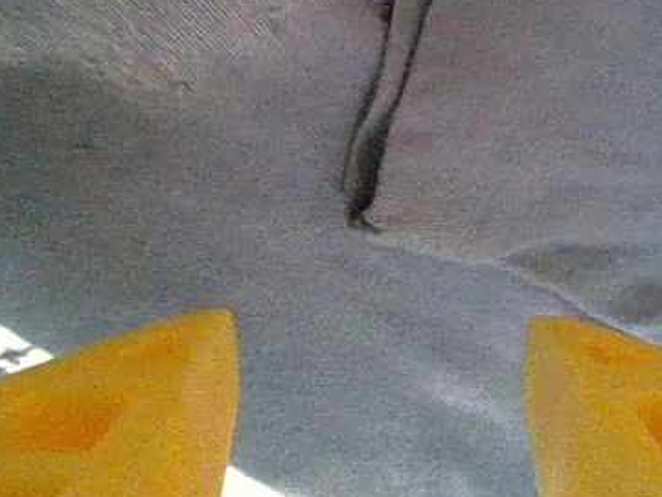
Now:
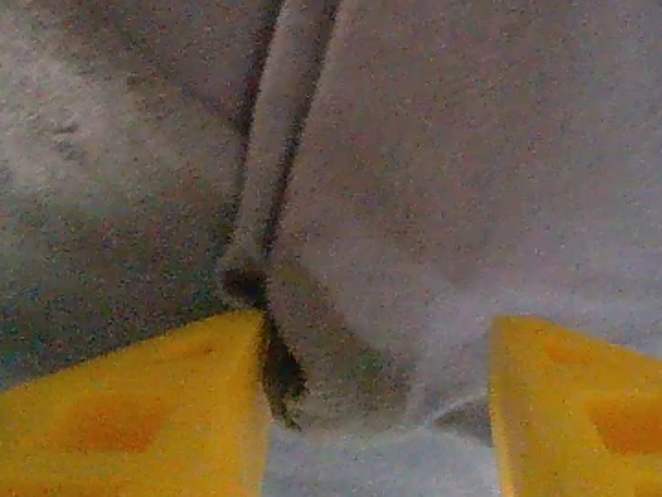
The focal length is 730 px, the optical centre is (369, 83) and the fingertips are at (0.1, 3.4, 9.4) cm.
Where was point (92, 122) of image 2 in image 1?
[293, 5]
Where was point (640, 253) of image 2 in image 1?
[651, 136]
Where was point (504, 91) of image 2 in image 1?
[556, 0]
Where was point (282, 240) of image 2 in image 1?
[400, 120]
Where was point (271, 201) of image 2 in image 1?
[396, 87]
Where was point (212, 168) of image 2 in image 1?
[362, 49]
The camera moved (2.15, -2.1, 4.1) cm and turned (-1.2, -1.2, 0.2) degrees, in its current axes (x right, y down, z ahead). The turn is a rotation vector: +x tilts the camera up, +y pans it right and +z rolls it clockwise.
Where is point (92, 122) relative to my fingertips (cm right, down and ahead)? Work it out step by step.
Same point in image 1: (293, 5)
Lens distortion: small
With the camera's turn undone = (293, 5) rotated by (1.2, 1.2, -0.2) degrees = (308, -10)
Shift in x = 308 - 92 = 216 px
Pixels from centre = 308 - 369 = -61 px
Depth = (focal length * move right - pixels from centre * move ahead) / shift = (730 * 2.15 - (-61) * 4.1) / 216 = (1569.5 - (-250.1)) / 216 = 1819.6 / 216 = 8.4 cm
Right of the camera = (x - centre x) * depth / focal length = (92 - 369) * 8.4 / 730 = -3.2 cm
Down from the camera = (y - centre y) * depth / focal length = (122 - 83) * 8.4 / 730 = 0.4 cm
Offset = (right, down, depth) - fingertips = (-3.2, 0.4, 8.4) - (0.1, 3.4, 9.4) = (-3.3, -3.0, -1.0) cm
Would closing now pinch that exact spot? no
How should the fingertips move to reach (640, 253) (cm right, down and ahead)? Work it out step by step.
Same point in image 1: (651, 136)
Lens distortion: small
With the camera's turn undone = (651, 136) rotated by (1.2, 1.2, -0.2) degrees = (668, 120)
Shift in y = 120 - 253 = -133 px
Pixels from centre = 120 - 83 = 37 px
Depth = (focal length * move down - pixels from centre * move ahead) / shift = (730 * (-2.1) - 37 * 4.1) / (-133) = (-1533 - 151.7) / (-133) = -1684.7 / (-133) = 12.7 cm
Right of the camera = (x - centre x) * depth / focal length = (640 - 369) * 12.7 / 730 = 4.7 cm
Down from the camera = (y - centre y) * depth / focal length = (253 - 83) * 12.7 / 730 = 3.0 cm
Offset = (right, down, depth) - fingertips = (4.7, 3.0, 12.7) - (0.1, 3.4, 9.4) = (4.6, -0.4, 3.3) cm
Would closing now pinch that exact spot? no
